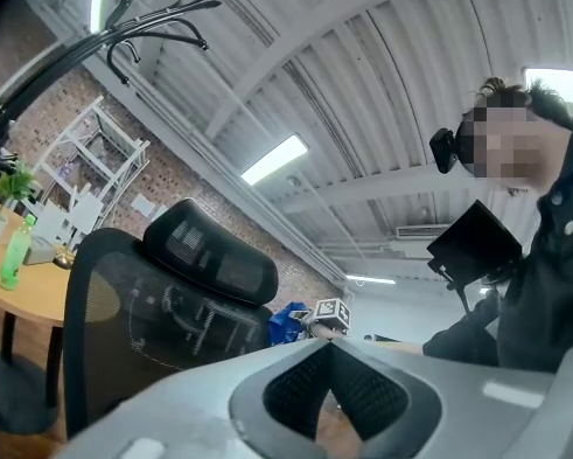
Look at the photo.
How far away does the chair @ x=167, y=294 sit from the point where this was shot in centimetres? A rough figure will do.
Approx. 33cm.
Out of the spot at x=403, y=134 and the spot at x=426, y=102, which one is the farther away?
The spot at x=403, y=134.
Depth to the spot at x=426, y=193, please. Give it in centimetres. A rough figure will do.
Approx. 177cm.
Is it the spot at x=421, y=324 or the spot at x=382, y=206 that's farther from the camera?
The spot at x=421, y=324.
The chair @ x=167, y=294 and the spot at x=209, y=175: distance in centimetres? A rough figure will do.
Approx. 293cm.
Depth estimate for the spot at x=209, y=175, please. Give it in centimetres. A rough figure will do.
Approx. 287cm.
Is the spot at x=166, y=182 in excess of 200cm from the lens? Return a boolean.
True
